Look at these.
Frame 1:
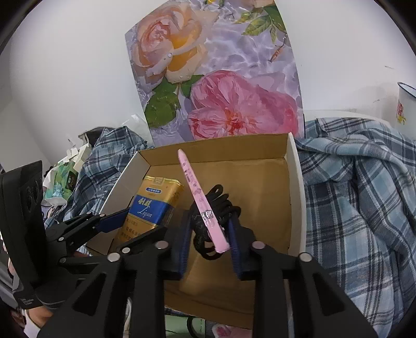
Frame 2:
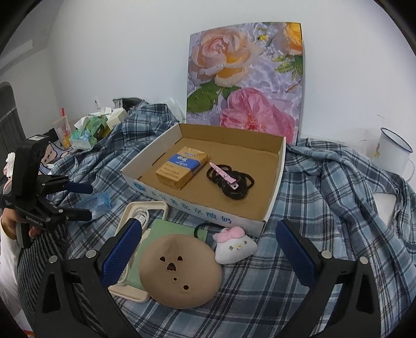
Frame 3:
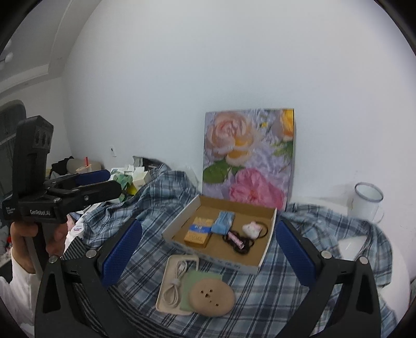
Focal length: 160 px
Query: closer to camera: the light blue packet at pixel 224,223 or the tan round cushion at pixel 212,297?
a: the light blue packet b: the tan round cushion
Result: b
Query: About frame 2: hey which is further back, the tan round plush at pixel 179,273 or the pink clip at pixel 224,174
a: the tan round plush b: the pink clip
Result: b
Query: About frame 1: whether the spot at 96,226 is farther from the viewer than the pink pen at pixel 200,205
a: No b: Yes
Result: b
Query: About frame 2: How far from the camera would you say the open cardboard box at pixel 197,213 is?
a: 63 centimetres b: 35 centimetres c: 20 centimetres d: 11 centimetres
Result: c
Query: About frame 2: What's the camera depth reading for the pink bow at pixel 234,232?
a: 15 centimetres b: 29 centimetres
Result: a
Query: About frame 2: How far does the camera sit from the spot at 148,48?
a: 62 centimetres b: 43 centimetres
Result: b
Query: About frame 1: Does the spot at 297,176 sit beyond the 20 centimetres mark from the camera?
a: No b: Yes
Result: a
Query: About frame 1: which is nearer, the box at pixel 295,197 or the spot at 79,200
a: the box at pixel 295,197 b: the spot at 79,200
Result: a
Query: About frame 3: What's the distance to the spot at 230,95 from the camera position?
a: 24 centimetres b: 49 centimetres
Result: b
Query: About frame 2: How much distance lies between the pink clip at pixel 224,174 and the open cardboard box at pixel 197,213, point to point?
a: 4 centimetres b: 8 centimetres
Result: b
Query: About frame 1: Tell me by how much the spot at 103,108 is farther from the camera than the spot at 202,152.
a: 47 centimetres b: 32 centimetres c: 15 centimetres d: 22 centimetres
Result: d
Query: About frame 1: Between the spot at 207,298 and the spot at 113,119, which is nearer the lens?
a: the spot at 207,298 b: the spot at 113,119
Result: a
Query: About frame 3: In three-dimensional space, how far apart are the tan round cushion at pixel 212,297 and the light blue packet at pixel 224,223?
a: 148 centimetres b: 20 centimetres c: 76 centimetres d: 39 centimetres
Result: b
